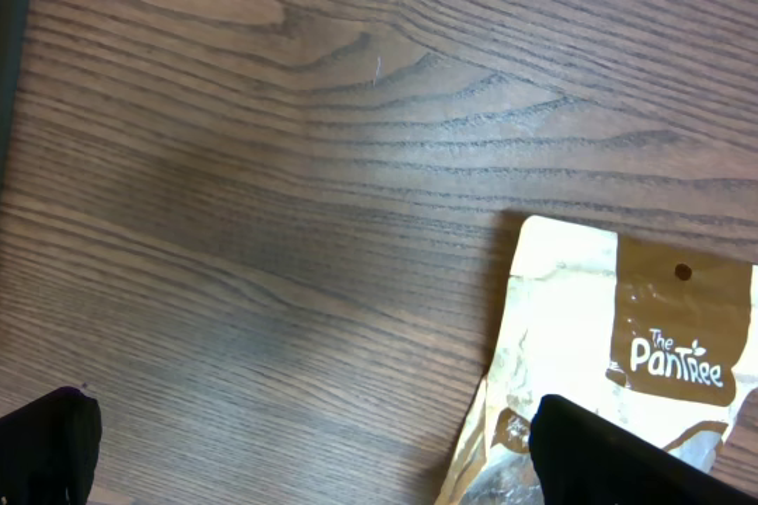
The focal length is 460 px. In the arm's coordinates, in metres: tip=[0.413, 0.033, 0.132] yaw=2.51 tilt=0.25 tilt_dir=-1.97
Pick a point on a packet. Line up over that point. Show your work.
Packet: at (628, 338)
Spot straight below the gripper: (326, 262)
Gap right in the picture ≈ 0.128 m
Gap up in the picture ≈ -0.021 m
Picture right, in the arm's axes = (cos(yaw), sin(yaw)) = (cos(2.51), sin(2.51)) = (-0.807, 0.590)
Picture up, in the arm's axes = (-sin(yaw), cos(yaw)) = (-0.590, -0.807)
Move = gap right · picture right + gap up · picture up = 0.128 · (-0.807, 0.590) + (-0.021) · (-0.590, -0.807) = (-0.091, 0.092) m
Target = tip + move = (0.413, 0.033) + (-0.091, 0.092) = (0.322, 0.125) m
Length of the move = √((-0.091)² + 0.092²) = 0.129 m
Lined up before the move (within 0.02 m)? 0.129 ≥ 0.02, so no
